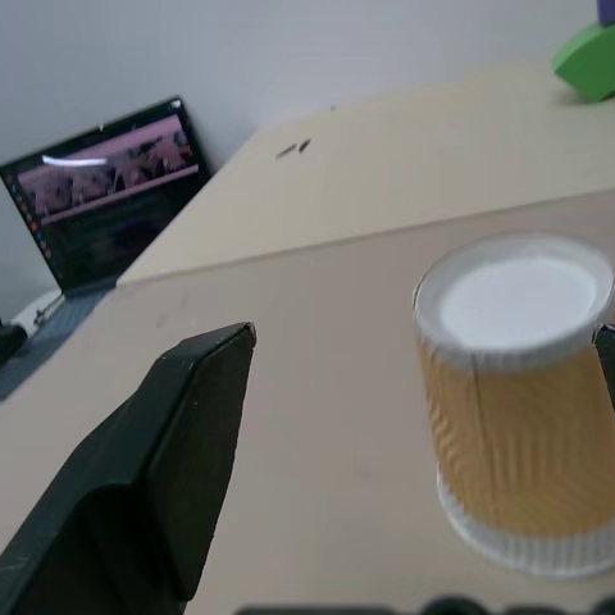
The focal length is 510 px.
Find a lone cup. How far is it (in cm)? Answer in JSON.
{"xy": [533, 397], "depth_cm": 11.9}
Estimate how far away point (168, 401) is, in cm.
6.8
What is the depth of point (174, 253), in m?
0.459
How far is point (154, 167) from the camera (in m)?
0.765
